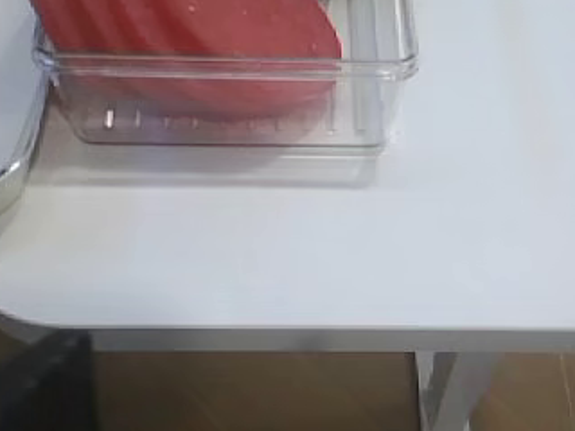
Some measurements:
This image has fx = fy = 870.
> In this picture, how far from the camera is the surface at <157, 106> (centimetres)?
32.4 centimetres
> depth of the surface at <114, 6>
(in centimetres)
31.0 centimetres
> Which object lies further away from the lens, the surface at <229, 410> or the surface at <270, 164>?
The surface at <229, 410>
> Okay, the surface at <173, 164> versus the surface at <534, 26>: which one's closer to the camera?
The surface at <173, 164>
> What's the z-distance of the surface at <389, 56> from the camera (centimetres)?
37.1 centimetres
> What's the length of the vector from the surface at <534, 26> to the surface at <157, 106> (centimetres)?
17.9 centimetres
